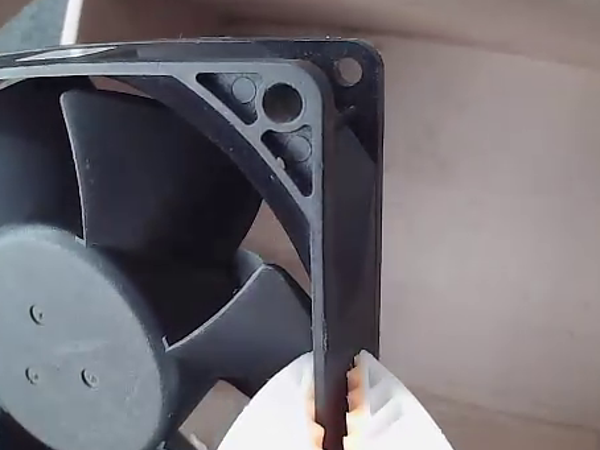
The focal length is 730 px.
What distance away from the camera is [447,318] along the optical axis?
0.809 ft

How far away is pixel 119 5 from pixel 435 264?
5.35 inches

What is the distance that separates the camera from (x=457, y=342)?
0.245 m

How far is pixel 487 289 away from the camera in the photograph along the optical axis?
0.241 metres

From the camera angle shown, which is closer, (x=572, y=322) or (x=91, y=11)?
(x=91, y=11)

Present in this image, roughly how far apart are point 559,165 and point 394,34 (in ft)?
0.237

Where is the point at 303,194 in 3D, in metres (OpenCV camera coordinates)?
(0.001, -0.005, 0.120)

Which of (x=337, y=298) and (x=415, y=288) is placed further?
(x=415, y=288)

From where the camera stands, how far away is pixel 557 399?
0.762 feet

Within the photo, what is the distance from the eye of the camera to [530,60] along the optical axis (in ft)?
0.754

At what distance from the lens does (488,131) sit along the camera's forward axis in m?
0.238

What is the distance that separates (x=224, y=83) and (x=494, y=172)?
14.1cm

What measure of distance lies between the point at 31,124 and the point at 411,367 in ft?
0.531

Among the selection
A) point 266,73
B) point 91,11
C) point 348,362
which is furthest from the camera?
point 91,11

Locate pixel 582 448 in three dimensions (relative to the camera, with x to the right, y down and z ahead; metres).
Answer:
(0.091, 0.072, 0.212)

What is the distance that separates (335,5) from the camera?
21.1 cm

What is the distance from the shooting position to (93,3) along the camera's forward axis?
191mm
